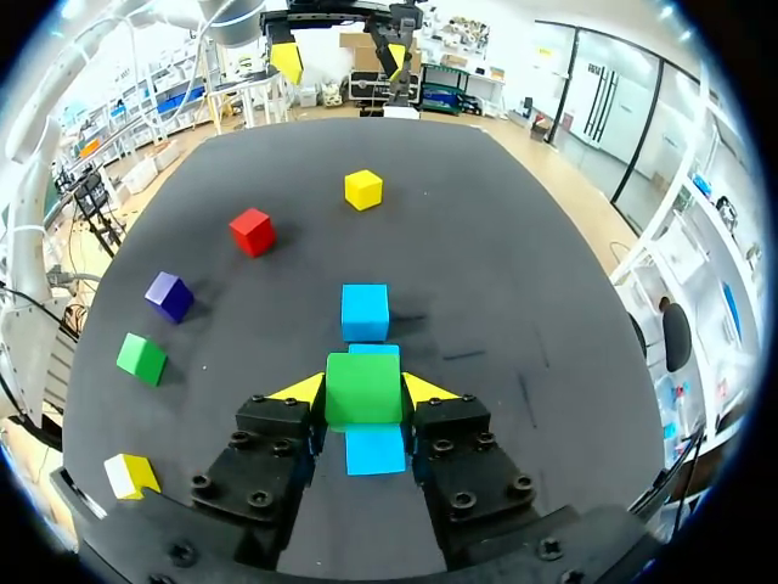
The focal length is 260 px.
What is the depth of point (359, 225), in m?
0.256
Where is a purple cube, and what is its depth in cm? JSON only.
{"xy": [168, 292], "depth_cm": 16.1}
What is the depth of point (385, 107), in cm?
203.4
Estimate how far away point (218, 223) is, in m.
0.255
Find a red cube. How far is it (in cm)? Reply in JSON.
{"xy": [252, 230], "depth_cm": 20.7}
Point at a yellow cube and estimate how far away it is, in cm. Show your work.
Pixel: (362, 185)
Edge pixels: (345, 190), (382, 190)
Size in the image = 382 − 345 = 37 px
Real size ≈ 3.9 cm
Distance = focal length × real size ÷ size in the image = 260 × 3.9 ÷ 37 = 27.4 cm
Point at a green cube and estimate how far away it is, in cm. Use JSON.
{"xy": [360, 382], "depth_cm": 9.2}
